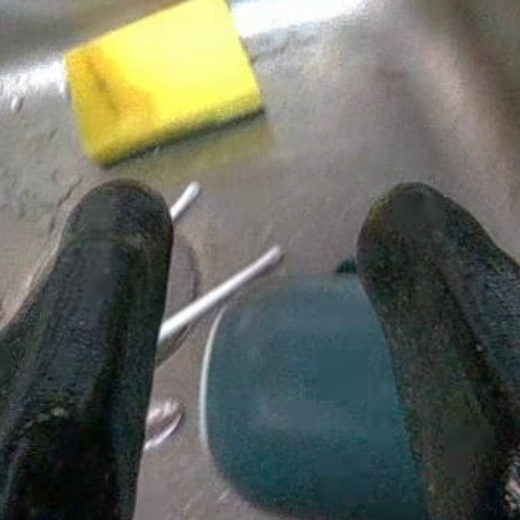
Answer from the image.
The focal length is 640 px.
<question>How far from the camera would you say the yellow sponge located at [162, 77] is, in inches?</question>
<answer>around 12.1 inches</answer>
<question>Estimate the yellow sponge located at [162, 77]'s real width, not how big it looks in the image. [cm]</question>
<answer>around 9.0 centimetres</answer>
